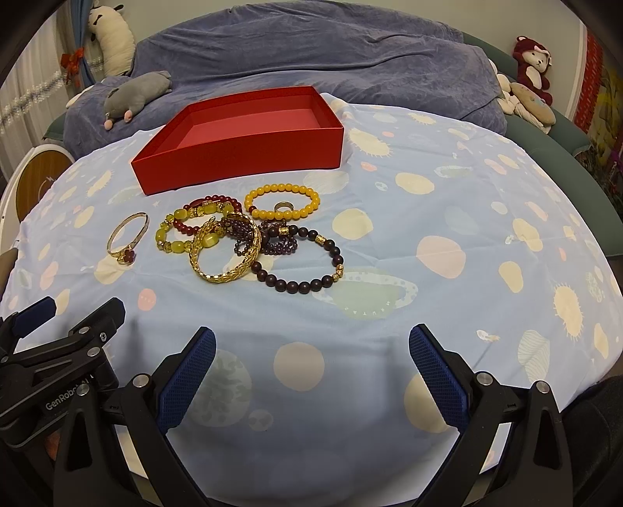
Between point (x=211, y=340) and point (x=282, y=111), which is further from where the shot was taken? Point (x=282, y=111), I'd say.
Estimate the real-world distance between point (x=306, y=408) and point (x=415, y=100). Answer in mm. Straight line: 1055 millimeters.
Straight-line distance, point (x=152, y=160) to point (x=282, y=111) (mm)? I get 271 millimeters.
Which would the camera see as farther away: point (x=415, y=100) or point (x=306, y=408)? The farther one is point (x=415, y=100).
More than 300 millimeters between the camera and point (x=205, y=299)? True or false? false
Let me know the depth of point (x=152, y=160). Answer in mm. Point (x=152, y=160) sits about 207 millimeters away.
